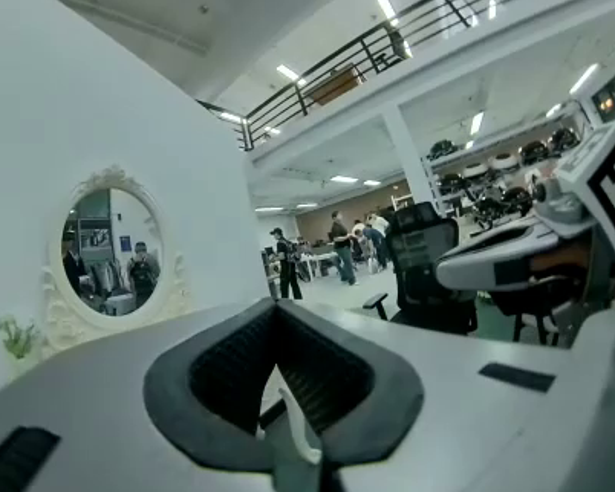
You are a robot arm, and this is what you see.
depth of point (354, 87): 2.58 meters
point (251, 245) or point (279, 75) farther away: Point (279, 75)
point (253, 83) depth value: 4.49 meters
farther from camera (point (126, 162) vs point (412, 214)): Point (412, 214)
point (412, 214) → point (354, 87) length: 2.09 meters
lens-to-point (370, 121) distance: 2.76 meters
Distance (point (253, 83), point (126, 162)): 5.09 meters
